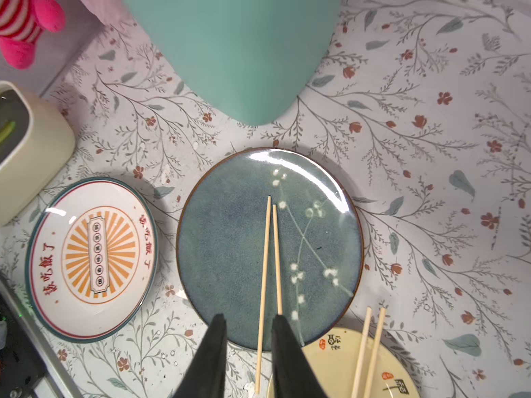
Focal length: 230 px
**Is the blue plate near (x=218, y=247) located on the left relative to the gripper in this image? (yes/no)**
yes

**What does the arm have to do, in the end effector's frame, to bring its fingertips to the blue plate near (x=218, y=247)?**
40 millimetres left, 89 millimetres down, 167 millimetres forward

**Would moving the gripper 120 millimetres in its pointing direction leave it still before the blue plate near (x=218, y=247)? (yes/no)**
yes

